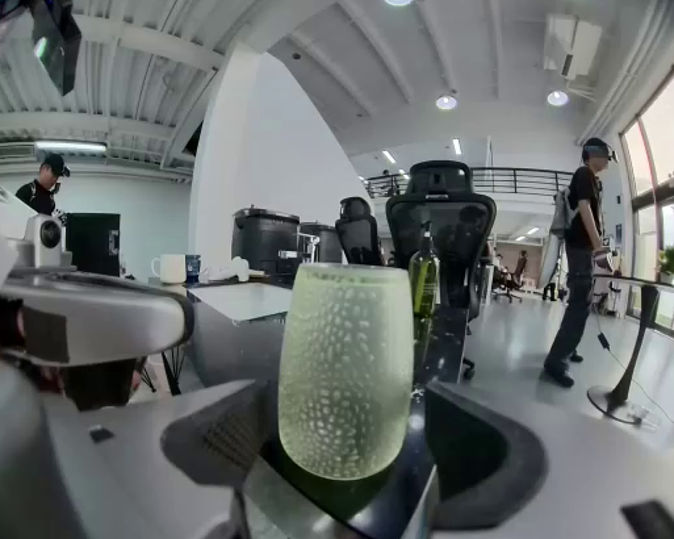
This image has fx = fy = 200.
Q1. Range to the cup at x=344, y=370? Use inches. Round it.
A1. 3

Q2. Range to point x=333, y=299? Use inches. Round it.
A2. 3

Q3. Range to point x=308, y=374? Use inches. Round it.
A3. 3

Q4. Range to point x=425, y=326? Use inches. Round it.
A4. 13

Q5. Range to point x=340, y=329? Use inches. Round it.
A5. 3

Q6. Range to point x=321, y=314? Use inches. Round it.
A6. 3

